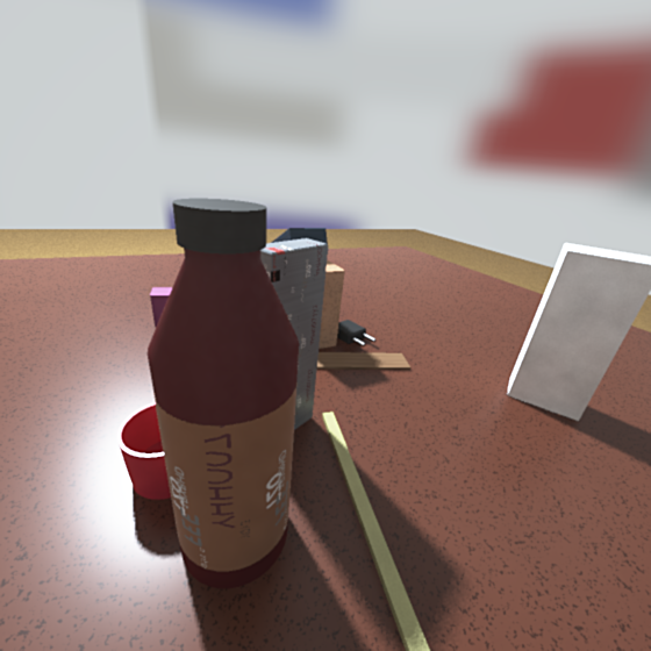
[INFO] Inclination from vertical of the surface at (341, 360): 89 degrees
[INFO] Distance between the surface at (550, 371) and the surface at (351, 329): 0.203 meters
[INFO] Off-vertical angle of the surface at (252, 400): 0 degrees
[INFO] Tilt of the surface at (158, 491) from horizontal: 86 degrees
